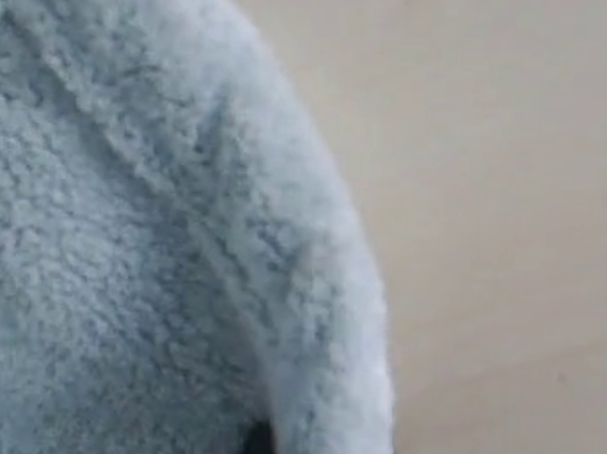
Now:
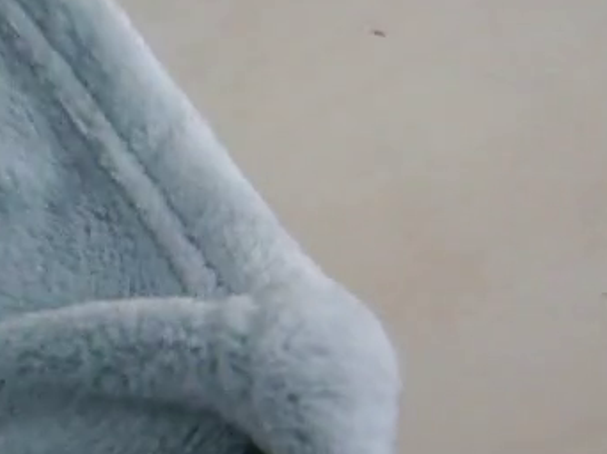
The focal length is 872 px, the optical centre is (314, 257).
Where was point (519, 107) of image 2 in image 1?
out of view
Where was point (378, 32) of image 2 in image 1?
out of view
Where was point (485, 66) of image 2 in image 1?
out of view
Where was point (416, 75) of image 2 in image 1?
out of view
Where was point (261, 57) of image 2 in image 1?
out of view
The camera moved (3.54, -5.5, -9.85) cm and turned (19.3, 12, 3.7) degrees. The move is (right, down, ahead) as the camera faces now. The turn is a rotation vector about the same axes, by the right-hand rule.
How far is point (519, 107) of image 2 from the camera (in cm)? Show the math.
In image 1: out of view, so can't triangulate
Depth ≈ 20.6 cm
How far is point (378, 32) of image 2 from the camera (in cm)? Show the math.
In image 1: out of view, so can't triangulate
Depth ≈ 20.7 cm
